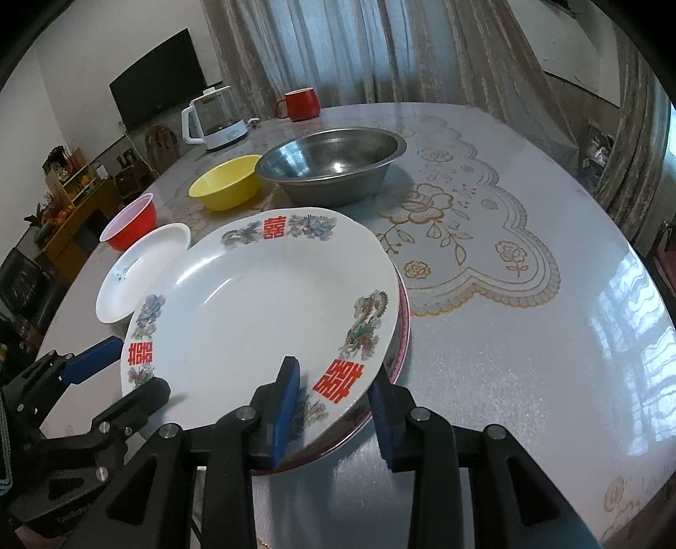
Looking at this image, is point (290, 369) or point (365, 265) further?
point (365, 265)

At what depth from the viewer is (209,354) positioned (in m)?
0.165

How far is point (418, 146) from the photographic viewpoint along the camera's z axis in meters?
0.361

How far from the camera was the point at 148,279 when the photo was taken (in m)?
0.254

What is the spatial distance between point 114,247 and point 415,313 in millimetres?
419

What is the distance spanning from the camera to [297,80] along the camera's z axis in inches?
51.45

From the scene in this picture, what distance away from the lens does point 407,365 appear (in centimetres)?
15.3

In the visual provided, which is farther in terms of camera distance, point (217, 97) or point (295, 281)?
point (217, 97)

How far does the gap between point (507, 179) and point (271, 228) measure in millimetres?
317

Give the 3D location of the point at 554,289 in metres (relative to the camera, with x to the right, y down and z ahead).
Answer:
(0.191, -0.005, 0.161)

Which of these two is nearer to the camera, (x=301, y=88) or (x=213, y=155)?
(x=213, y=155)

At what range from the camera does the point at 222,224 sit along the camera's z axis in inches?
11.88

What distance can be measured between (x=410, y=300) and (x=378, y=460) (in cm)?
11.2

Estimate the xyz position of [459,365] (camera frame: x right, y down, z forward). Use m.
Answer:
(0.081, 0.044, 0.146)

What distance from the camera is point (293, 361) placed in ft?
0.375

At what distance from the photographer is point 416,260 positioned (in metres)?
0.206

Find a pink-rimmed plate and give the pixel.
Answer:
(402, 338)

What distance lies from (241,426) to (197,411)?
8.6cm
